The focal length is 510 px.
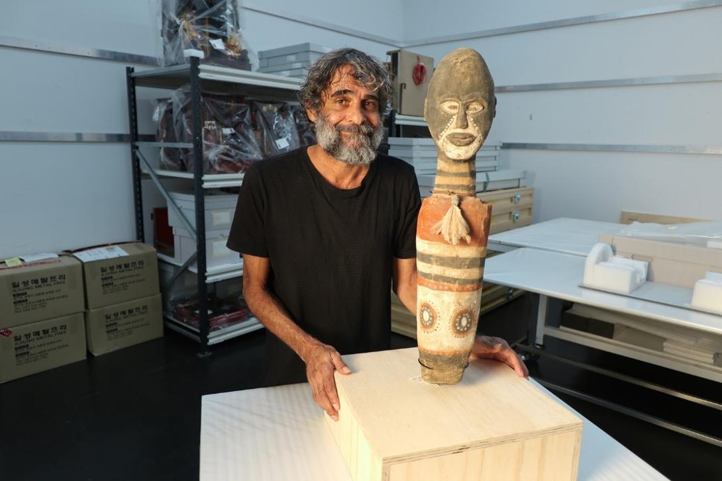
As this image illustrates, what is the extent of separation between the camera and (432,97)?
3.01 feet

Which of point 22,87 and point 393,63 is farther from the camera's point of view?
point 393,63

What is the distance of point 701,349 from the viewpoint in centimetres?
207

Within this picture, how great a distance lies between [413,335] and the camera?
3.04 meters

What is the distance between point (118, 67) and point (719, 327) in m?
3.06

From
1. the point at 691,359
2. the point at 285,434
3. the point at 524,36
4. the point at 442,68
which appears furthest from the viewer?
the point at 524,36

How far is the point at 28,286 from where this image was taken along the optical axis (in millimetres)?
2430

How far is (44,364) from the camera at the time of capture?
253 centimetres

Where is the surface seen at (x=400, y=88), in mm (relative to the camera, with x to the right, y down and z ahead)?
(253, -974, 3291)

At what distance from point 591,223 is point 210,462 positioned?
9.97 feet

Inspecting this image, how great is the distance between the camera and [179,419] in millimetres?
2193

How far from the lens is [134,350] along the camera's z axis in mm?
2807

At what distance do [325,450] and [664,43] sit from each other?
3.49m

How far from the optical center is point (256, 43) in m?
3.49

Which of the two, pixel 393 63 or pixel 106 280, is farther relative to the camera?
pixel 393 63

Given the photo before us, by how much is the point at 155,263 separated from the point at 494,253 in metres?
2.08

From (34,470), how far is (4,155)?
1.54 meters

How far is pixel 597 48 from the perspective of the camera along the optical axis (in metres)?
3.57

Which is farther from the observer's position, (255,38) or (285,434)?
(255,38)

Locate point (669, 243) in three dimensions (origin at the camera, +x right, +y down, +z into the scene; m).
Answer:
(1.26, 0.01, 2.09)

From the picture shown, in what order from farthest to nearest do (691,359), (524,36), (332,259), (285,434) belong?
(524,36)
(691,359)
(332,259)
(285,434)

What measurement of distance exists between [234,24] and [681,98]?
2.78 meters

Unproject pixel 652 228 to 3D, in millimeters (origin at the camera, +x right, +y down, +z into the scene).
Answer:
(1305, -53, 2297)
